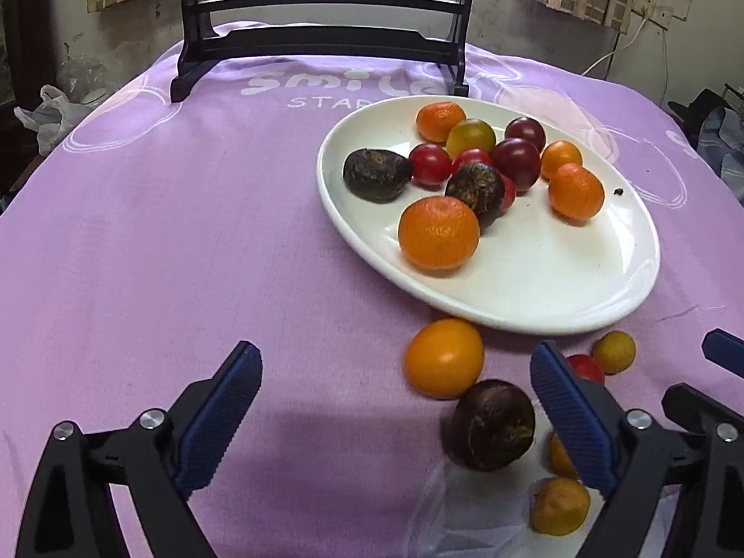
If the camera may only move in a straight line, which of the small tan round fruit located at (562, 502) or the dark fruit located at (376, 176) is the longer trip to bump? Answer: The dark fruit
If the gripper traveled in a straight line from the camera to each object, which trip would be shorter, the small tan round fruit located at (562, 502) or the red tomato located at (430, 162)? Answer: The small tan round fruit
Does a band rising from the image's bottom edge touch the red tomato located at (430, 162) before it touches the small tan round fruit located at (562, 502)? Answer: No
Which side of centre, right or left, is the only one the part of the white oval plate located at (546, 274) is absent from? Answer: Left
Moving a pointer rightward across the image, is the dark fruit located at (376, 176) reached after the small tan round fruit located at (562, 502)? Answer: No
If I poke the left side of the dark fruit located at (376, 176), as seen in the image, does it move closer to the small tan round fruit located at (562, 502)? Answer: Yes
